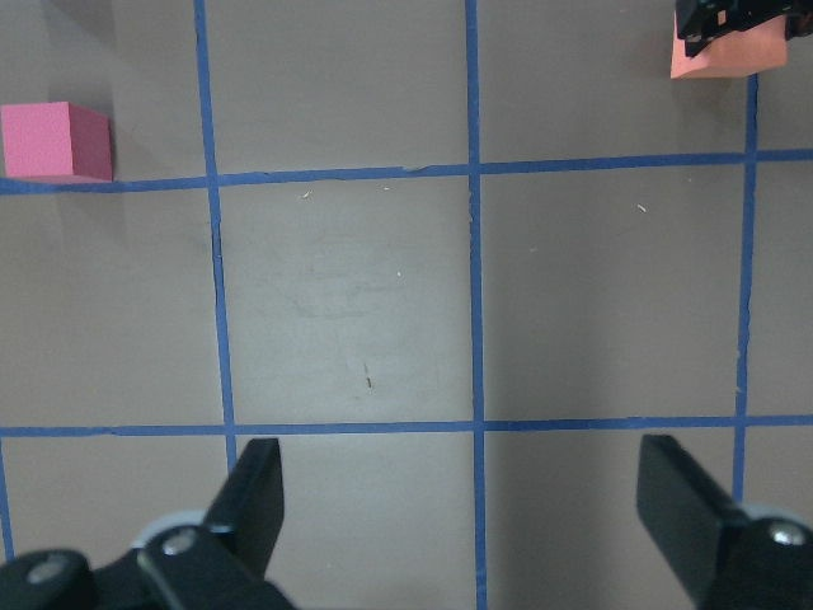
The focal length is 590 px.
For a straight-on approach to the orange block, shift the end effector 226 millimeters right and 163 millimeters up.
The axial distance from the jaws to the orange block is 333 millimeters.
